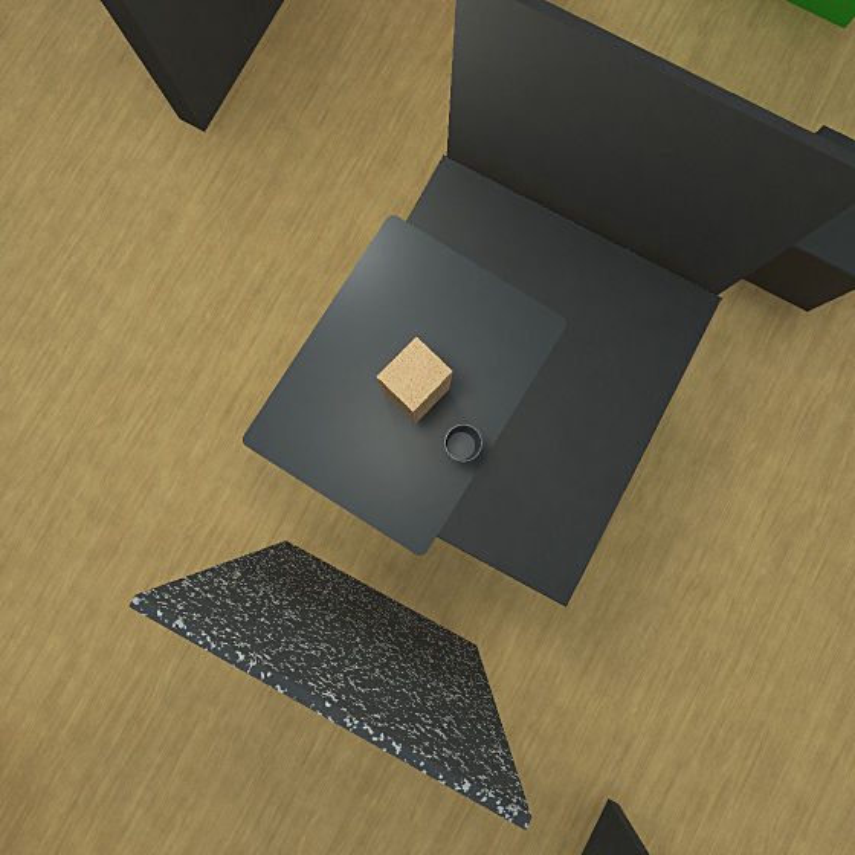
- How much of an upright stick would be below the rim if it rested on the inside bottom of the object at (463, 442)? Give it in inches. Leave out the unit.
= 3.3
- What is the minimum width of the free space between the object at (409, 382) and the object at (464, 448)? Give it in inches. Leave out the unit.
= 2.4
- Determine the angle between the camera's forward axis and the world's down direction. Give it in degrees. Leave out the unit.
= 6
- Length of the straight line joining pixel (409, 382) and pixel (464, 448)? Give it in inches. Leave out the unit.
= 9.7
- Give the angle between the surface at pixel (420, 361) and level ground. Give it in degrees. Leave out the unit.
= 0
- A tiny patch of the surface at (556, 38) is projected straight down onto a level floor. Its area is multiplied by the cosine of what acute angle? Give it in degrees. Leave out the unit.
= 90
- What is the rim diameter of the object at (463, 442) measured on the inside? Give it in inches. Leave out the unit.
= 2.6
